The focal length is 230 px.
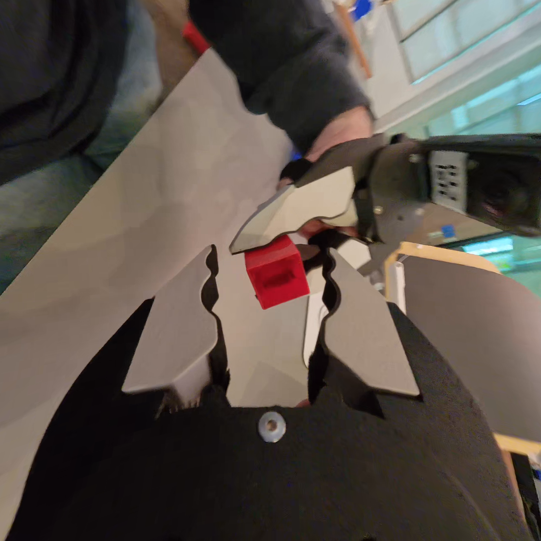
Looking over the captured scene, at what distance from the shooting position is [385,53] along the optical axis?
384.7cm

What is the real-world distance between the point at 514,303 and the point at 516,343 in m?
0.08

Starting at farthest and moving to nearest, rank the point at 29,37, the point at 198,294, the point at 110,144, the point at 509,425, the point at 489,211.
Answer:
the point at 509,425 → the point at 110,144 → the point at 29,37 → the point at 489,211 → the point at 198,294

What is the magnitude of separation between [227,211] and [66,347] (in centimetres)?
26.6

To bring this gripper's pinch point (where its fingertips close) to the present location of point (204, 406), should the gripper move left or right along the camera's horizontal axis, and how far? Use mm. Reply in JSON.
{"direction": "left", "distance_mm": 16}

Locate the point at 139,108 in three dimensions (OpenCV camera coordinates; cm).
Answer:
(-18.4, -22.8, 31.9)

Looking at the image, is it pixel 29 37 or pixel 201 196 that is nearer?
pixel 29 37

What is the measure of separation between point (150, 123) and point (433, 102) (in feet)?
18.15

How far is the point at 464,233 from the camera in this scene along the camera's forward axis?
3211mm

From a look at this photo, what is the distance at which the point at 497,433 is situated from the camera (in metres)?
0.33

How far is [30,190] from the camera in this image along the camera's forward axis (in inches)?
9.19

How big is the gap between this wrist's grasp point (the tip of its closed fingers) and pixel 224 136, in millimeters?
350

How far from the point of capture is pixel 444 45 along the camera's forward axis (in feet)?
12.12

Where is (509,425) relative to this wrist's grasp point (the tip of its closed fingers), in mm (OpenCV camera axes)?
(358, 247, 189)

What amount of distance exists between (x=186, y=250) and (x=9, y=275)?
17.3cm

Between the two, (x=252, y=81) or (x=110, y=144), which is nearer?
(x=252, y=81)

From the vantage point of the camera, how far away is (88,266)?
22.6 centimetres

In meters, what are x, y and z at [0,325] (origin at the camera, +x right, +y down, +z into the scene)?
(-0.212, 0.044, 0.178)

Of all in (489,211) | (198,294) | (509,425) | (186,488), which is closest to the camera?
(186,488)

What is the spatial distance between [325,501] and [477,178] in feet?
0.54

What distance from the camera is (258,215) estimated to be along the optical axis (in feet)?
0.46

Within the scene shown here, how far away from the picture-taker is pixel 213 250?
126 millimetres

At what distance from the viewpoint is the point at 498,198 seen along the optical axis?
11.9 cm

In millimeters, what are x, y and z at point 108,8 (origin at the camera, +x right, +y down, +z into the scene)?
(-182, -294, 255)

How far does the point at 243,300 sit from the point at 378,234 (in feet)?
0.80

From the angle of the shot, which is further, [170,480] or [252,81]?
[252,81]

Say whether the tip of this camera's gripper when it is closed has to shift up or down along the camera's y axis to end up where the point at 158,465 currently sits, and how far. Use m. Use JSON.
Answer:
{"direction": "down", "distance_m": 0.053}
